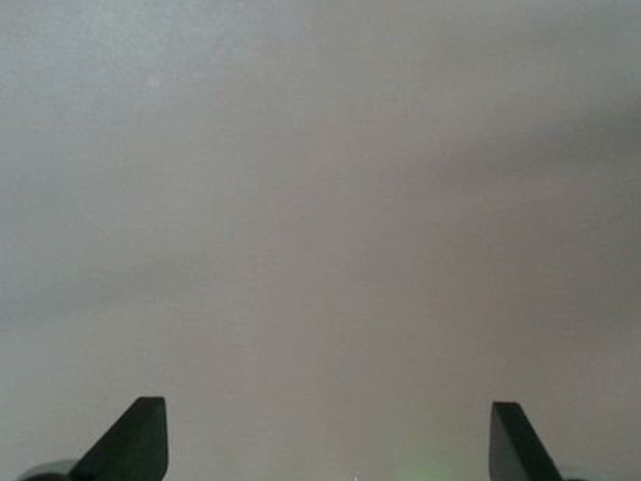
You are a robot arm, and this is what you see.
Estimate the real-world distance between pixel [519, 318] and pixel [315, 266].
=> Approximately 20.7 centimeters.
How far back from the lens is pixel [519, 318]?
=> Approximately 52.9 centimeters.
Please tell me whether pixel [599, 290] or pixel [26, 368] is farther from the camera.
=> Pixel [26, 368].
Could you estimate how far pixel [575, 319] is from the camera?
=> Approximately 52.5 centimeters.
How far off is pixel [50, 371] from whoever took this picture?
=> Approximately 59.3 centimeters.
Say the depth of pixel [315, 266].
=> Approximately 52.5 centimeters.
